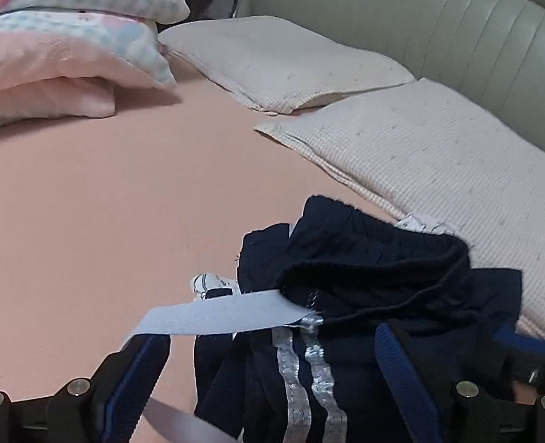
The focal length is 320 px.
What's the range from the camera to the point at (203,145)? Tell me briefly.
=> Estimated at 41.2 cm.
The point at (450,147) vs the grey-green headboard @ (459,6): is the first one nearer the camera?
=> yes
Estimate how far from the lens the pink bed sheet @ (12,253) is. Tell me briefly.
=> 23.3 cm from the camera.
